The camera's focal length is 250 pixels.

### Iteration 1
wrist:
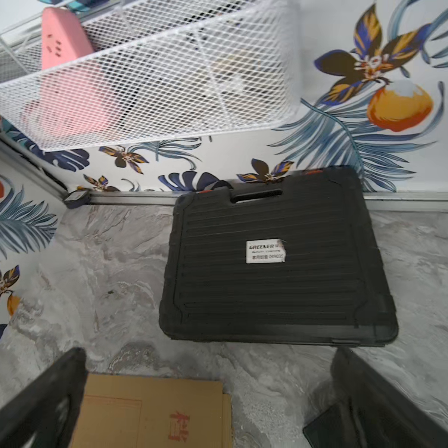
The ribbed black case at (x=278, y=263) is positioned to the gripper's right.
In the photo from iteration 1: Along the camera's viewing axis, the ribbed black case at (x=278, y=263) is 42.6 centimetres out.

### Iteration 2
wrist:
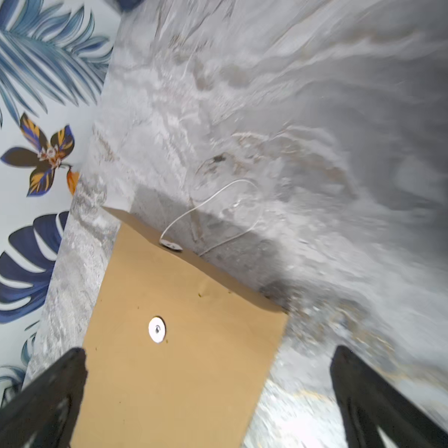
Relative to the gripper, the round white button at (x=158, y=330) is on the left.

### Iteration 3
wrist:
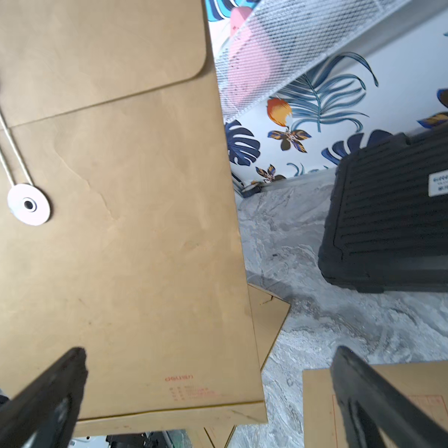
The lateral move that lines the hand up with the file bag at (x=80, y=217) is 9.2 centimetres to the left.

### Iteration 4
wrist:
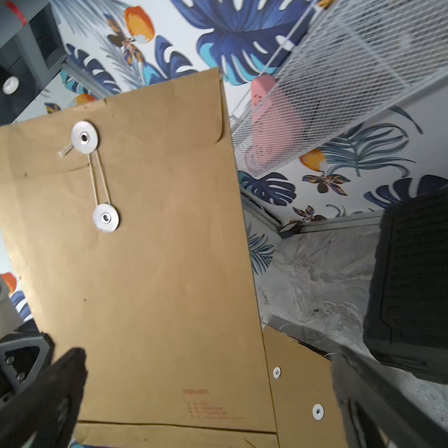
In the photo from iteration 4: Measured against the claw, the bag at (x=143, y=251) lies left.
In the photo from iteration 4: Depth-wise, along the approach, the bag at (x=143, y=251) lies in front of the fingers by 12.0 centimetres.

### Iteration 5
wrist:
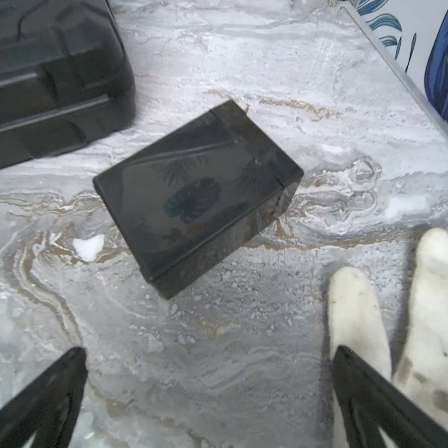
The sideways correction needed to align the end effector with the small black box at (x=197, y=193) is 0.9 centimetres to the left.
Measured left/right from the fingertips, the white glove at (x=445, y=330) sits 13.3 centimetres to the right.
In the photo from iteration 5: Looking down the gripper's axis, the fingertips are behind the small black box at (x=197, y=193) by 7.0 centimetres.
